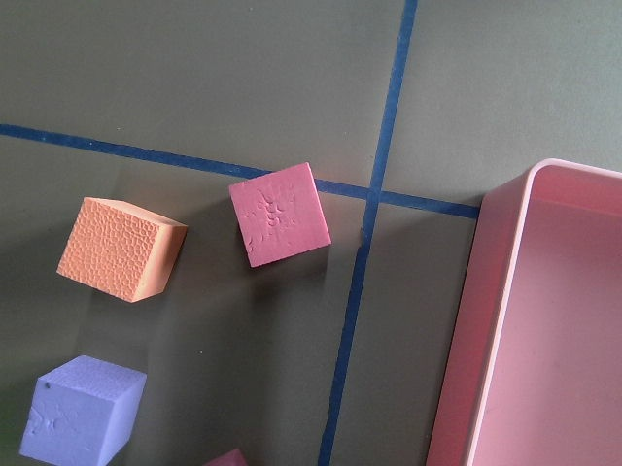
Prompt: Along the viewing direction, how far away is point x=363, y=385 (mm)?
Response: Approximately 376 mm.

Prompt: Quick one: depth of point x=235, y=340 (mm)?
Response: Estimated at 380 mm.

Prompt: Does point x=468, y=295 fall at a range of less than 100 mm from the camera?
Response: no

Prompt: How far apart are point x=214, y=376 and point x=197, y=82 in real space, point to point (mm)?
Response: roughly 249 mm

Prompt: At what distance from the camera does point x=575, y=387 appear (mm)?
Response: It's roughly 366 mm from the lens.

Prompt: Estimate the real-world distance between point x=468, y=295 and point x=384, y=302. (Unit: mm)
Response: Somewhere around 67 mm.

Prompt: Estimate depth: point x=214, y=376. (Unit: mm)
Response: Approximately 381 mm.

